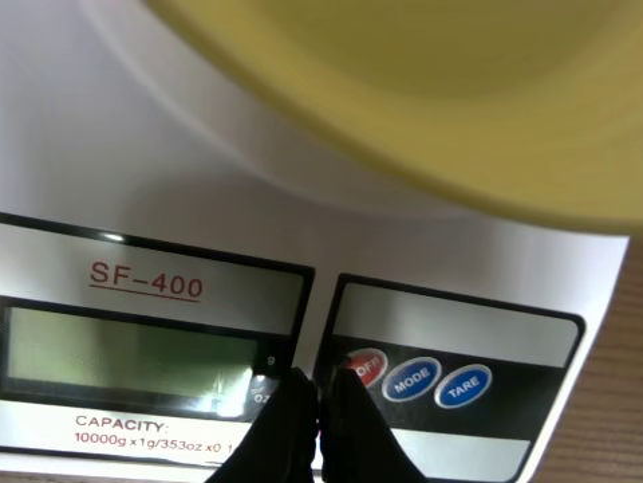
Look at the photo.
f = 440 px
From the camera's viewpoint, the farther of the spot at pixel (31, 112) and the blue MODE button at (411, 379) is the blue MODE button at (411, 379).
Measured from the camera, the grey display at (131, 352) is 9.3 cm away.
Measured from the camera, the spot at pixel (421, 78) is 8.6 cm away.
